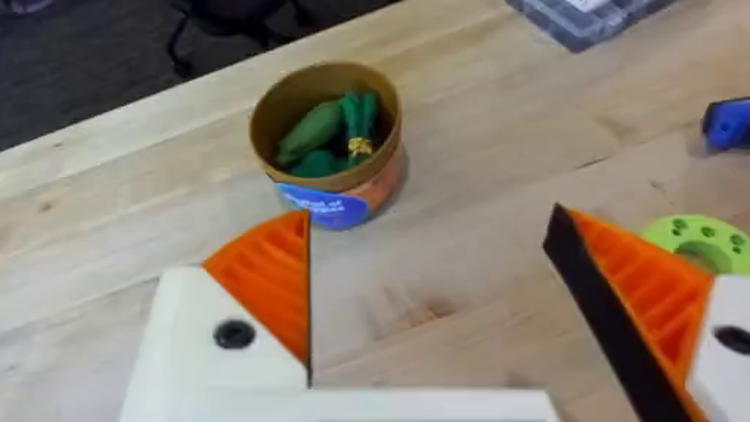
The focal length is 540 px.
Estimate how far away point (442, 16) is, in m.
0.622
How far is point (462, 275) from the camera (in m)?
0.491
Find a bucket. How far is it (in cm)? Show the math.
Pixel: (341, 196)
Edge pixels: (291, 72), (381, 206)
Apparent span = √((381 − 291)² + (206 − 72)²) = 161 px
Actual span ≈ 15.8 cm
Depth = focal length × actual span ÷ apparent span = 540 × 15.8 ÷ 161 = 53.0 cm
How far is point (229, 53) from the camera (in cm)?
209.5
